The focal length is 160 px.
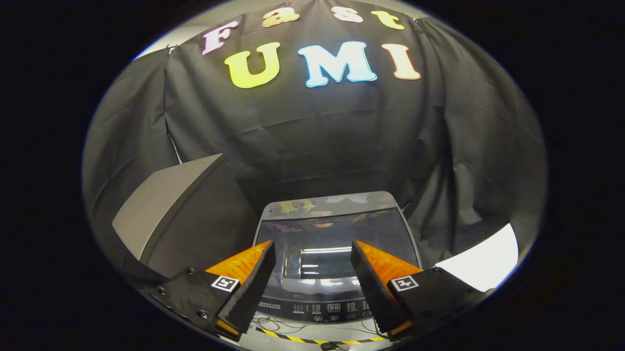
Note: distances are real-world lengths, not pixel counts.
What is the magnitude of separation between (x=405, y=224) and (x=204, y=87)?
3.852ft

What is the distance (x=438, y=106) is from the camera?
0.619 m

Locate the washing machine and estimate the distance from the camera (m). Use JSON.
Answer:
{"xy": [337, 204], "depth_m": 0.428}

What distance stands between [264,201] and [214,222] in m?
0.785

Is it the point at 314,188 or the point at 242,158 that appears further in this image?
the point at 314,188

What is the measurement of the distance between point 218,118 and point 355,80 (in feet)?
2.512

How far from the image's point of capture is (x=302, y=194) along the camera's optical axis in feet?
3.292

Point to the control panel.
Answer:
[322,308]

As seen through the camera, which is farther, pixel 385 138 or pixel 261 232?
pixel 385 138

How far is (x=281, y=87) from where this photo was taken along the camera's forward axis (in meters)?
0.672

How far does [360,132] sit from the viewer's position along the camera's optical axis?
780 millimetres

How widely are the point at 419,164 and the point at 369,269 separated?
1.033 m

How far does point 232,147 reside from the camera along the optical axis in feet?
2.685

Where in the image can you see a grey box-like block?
[166, 209]

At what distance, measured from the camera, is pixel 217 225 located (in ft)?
0.840

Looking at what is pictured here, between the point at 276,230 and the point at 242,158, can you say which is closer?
the point at 276,230

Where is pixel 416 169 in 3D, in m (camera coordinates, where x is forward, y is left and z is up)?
(0.903, -0.651, 0.095)

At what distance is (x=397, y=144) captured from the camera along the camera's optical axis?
2.634 ft

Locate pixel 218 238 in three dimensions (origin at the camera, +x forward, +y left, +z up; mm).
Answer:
(249, 191, -126)

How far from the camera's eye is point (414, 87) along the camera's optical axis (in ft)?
1.951
